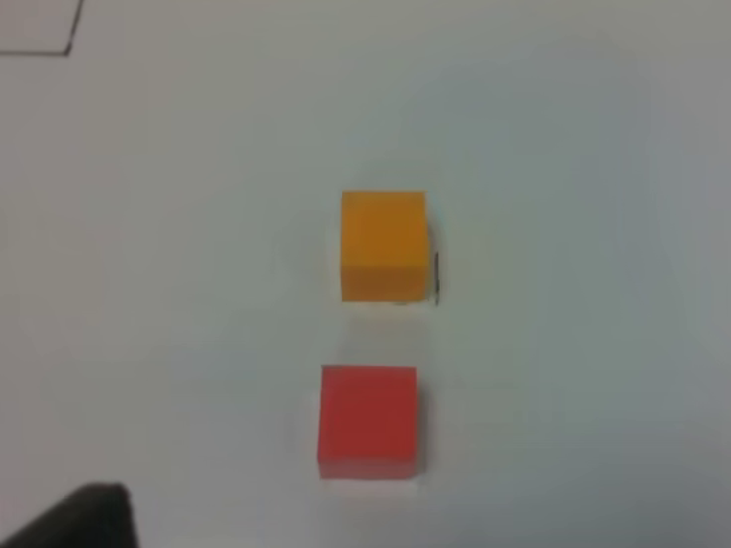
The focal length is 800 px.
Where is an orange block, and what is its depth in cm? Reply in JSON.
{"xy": [382, 245], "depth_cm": 36.3}
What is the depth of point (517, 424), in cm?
36.9
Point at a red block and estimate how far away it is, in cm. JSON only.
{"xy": [369, 421], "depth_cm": 32.9}
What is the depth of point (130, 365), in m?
0.369
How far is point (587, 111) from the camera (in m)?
0.452
